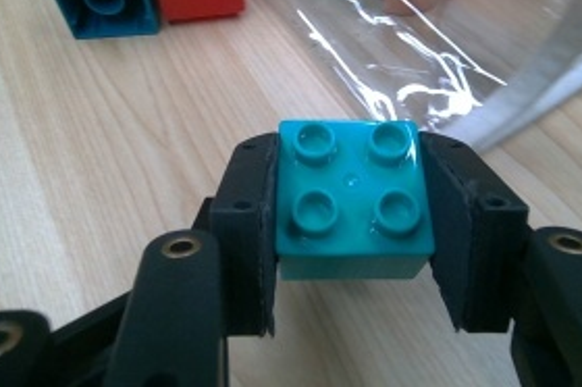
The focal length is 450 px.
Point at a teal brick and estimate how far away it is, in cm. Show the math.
Location: (352, 217)
Edge pixels: (355, 121), (355, 277)
Apparent span = 277 − 121 = 156 px
Real span ≈ 3.4 cm
Depth = focal length × real span ÷ apparent span = 450 × 3.4 ÷ 156 = 9.8 cm
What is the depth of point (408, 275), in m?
0.095
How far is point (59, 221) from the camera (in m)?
0.132
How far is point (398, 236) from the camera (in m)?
0.087
